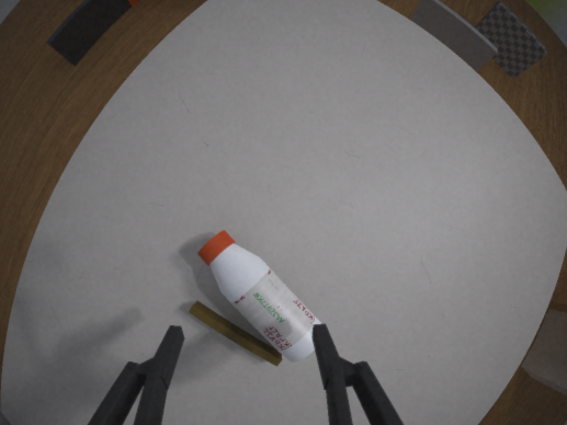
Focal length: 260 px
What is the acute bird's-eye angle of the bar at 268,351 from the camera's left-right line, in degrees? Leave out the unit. 32
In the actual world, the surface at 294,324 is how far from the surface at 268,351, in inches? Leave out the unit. 1.9
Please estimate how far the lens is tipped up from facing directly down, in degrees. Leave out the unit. 6
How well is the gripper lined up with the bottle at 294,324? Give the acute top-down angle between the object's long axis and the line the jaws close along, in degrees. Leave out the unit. 49
